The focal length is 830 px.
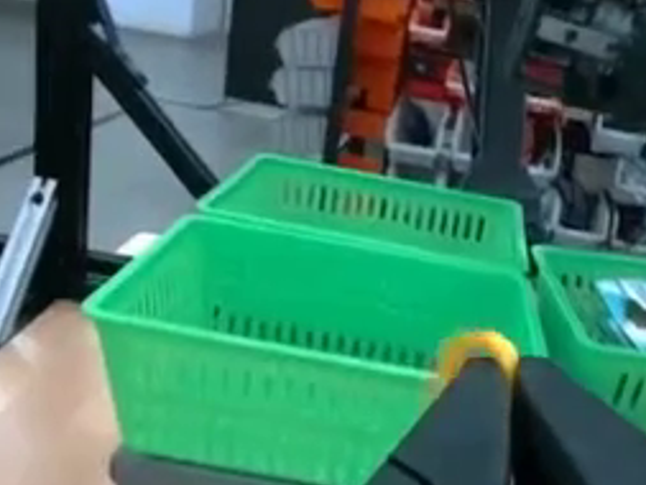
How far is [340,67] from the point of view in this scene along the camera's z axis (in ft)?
8.35

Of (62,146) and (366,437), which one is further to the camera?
(62,146)

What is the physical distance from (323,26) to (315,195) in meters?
2.20

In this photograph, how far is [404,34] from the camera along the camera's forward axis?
242.6 centimetres

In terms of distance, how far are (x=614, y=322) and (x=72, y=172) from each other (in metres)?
0.51

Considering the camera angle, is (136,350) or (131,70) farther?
(131,70)

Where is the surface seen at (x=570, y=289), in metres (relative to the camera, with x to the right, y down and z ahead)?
(0.119, 0.023, 0.383)

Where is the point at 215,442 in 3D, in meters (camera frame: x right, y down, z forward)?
(-0.035, 0.068, 0.283)

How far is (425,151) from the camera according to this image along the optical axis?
2.38 metres

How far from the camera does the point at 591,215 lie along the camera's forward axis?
88.00 inches

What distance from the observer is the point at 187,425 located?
282mm

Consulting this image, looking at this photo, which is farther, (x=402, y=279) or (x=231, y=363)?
(x=402, y=279)

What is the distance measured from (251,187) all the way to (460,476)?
373 mm

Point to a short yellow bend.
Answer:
[476,340]

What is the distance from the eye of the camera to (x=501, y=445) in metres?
0.08

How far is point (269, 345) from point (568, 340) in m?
0.12

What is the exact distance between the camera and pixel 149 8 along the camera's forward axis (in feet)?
15.95

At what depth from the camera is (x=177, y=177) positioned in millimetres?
702
